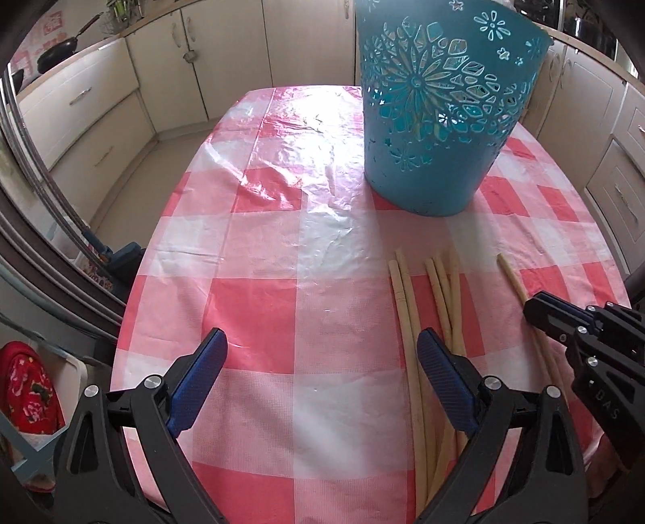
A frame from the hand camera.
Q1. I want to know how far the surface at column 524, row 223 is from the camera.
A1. 17.0 centimetres.

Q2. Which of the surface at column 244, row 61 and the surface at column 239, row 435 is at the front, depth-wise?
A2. The surface at column 239, row 435.

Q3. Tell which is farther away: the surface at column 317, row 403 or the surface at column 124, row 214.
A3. The surface at column 124, row 214.

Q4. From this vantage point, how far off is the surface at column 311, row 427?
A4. 10.1 centimetres.

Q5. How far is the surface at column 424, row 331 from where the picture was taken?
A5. 10.8 centimetres.

